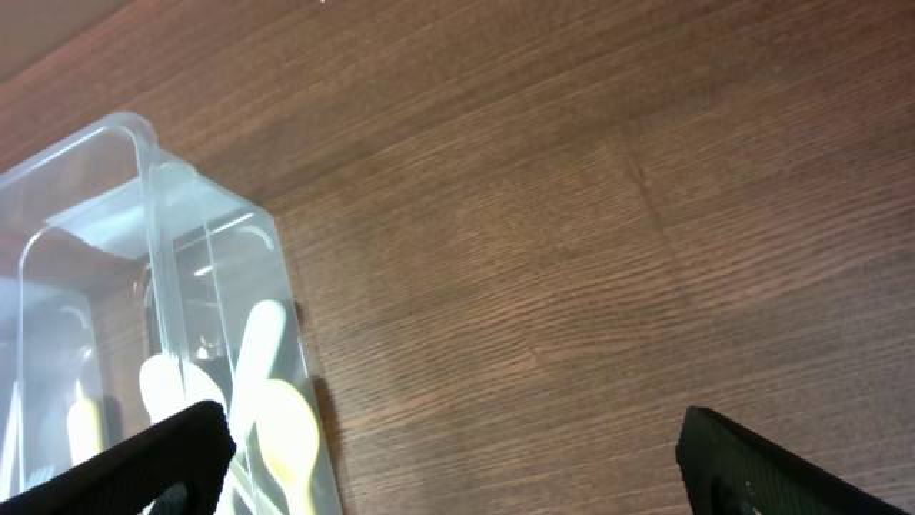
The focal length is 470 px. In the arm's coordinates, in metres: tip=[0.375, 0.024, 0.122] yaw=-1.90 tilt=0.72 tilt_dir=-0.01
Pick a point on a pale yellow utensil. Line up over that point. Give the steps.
Pale yellow utensil: pixel (283, 415)
Where the gripper would land: (528, 396)
Gap right in the image ≈ -0.123 m
Gap up in the image ≈ -0.011 m
Image right, in the arm's axes = (cos(yaw), sin(yaw)) = (cos(-1.90), sin(-1.90)) = (-0.323, -0.946)
Image up, in the arm's axes = (-sin(yaw), cos(yaw)) = (0.946, -0.323)
Move = gap right × image right + gap up × image up = -0.123 × (-0.323, -0.946) + (-0.011) × (0.946, -0.323) = (0.029, 0.120) m
Goal = tip + move = (0.375, 0.024) + (0.029, 0.120) = (0.404, 0.144) m
Length of the move = √(0.029² + 0.120²) = 0.123 m
Lined up already (within 0.02 m)? 0.123 ≥ 0.02, so no
